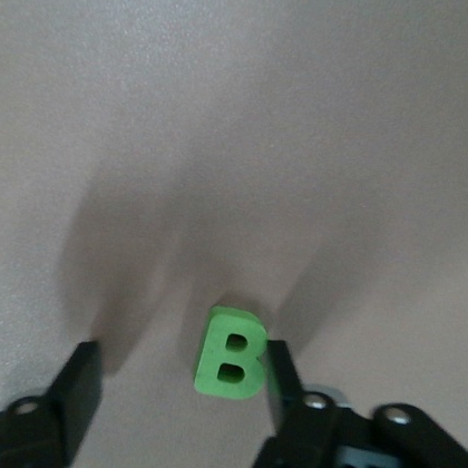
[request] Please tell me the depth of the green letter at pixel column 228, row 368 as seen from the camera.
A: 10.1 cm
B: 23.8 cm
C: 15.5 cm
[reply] C
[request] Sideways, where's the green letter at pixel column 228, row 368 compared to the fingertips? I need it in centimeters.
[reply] 1.7 cm right
